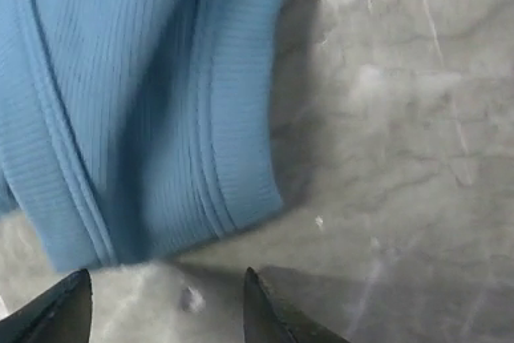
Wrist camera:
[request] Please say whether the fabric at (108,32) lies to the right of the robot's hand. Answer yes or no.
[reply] No
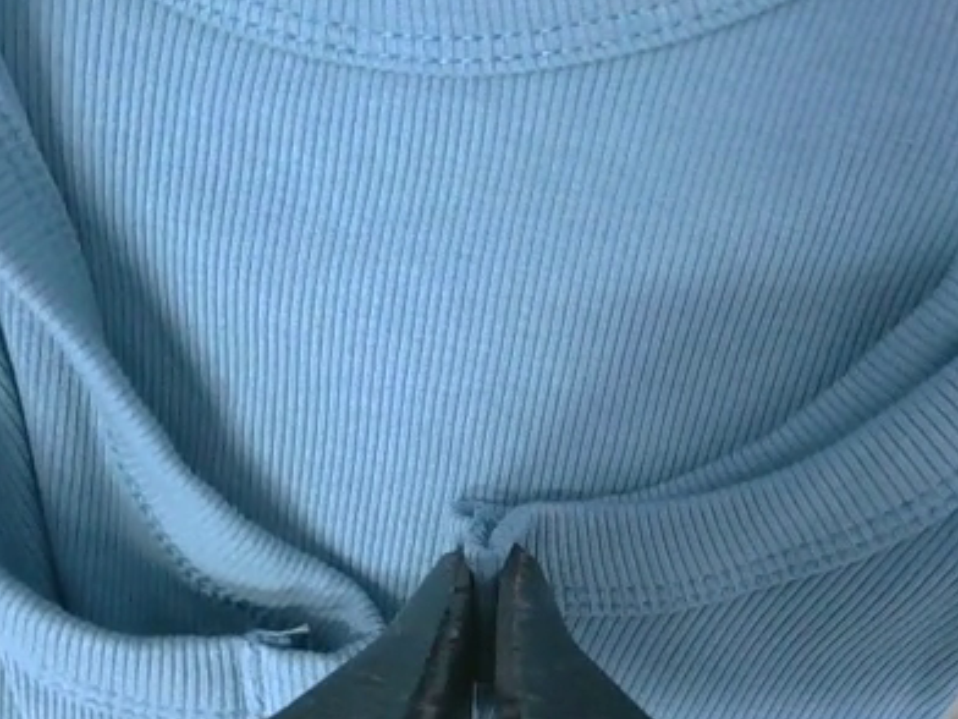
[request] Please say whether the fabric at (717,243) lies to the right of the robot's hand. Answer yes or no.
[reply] Yes
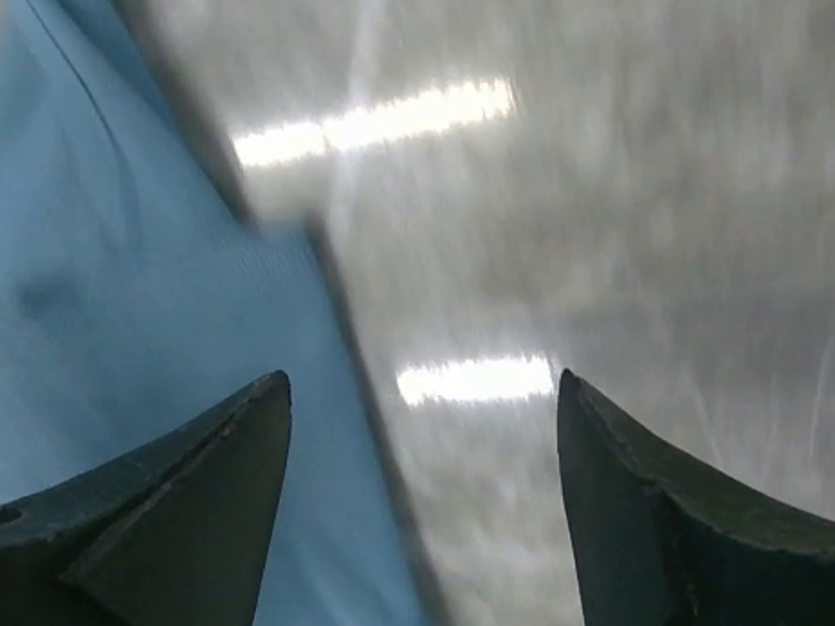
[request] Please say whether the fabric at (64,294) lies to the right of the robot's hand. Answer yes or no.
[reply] No
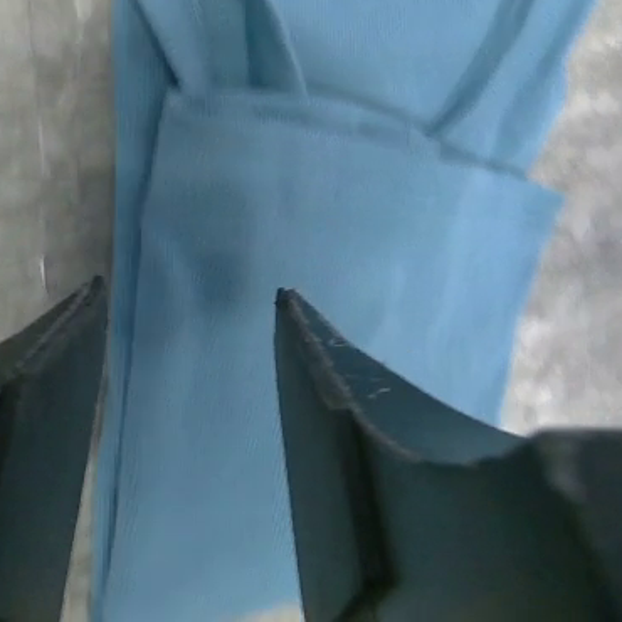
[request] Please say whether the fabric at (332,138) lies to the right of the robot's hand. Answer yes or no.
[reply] Yes
